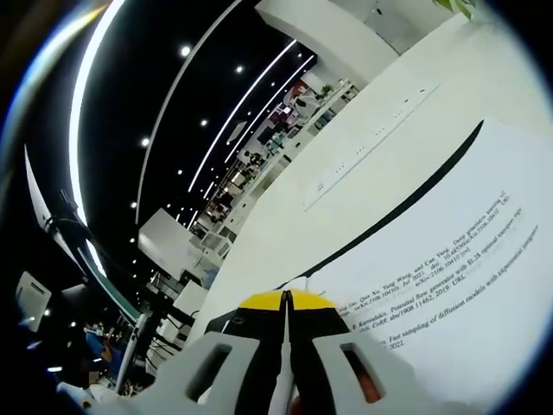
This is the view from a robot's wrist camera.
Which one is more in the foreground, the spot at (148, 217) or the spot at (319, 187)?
The spot at (319, 187).
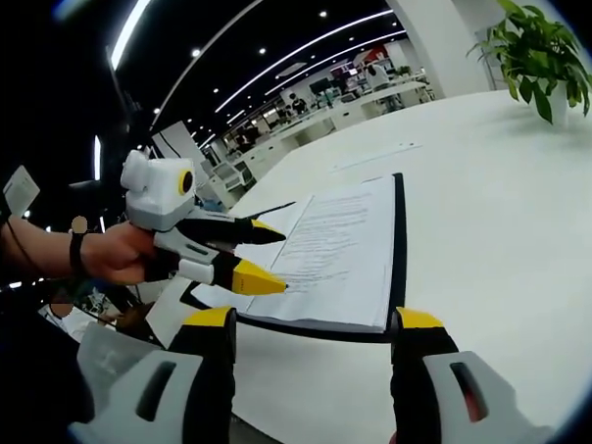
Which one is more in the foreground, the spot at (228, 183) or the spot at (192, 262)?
The spot at (192, 262).
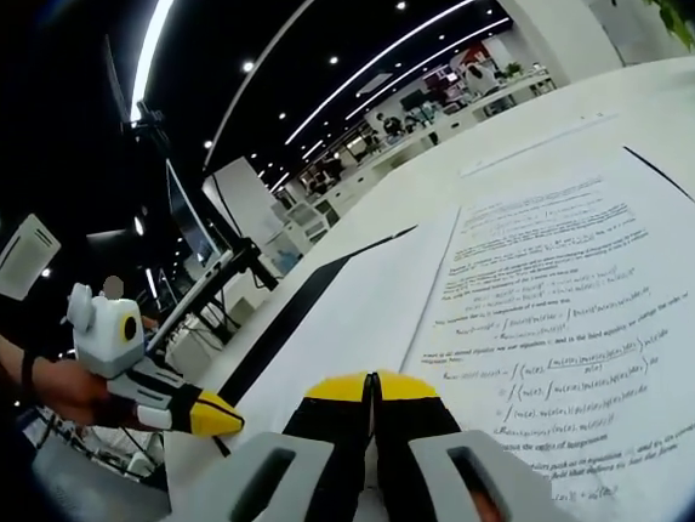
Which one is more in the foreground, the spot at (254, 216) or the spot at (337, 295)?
The spot at (337, 295).
